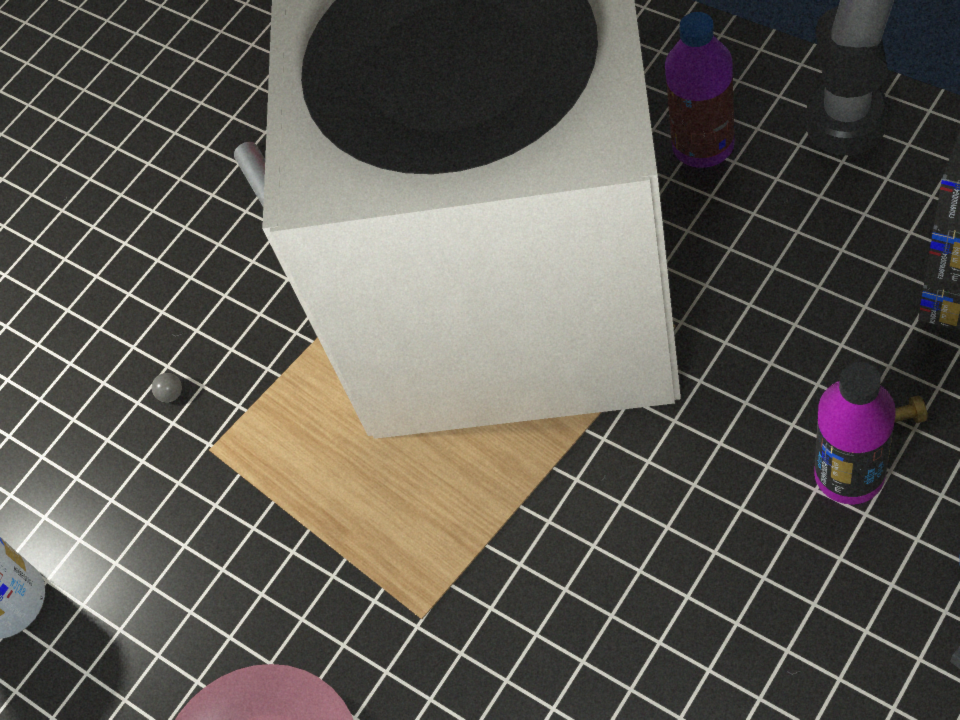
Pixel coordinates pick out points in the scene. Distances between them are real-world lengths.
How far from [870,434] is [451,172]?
15.08 inches

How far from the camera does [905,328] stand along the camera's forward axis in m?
1.306

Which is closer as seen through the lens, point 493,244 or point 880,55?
point 493,244

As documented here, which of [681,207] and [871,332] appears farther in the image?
[681,207]

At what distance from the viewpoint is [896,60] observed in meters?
2.289

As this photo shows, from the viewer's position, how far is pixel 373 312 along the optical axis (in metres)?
1.155

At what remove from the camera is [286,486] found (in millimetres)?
1328

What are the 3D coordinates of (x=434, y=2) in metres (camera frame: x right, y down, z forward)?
(-0.035, -0.278, 1.139)

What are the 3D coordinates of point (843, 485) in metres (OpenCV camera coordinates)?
(0.299, 0.103, 1.203)

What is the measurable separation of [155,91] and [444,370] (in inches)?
22.82

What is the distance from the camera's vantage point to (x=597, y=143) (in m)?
1.048

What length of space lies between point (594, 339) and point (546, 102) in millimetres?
228

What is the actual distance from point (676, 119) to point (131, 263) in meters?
0.567

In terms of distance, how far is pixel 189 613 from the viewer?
1.283m

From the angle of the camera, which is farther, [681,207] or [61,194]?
[61,194]

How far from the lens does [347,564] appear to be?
1282 millimetres

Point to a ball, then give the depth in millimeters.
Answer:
[166, 387], 1377 millimeters

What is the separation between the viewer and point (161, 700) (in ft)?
4.090
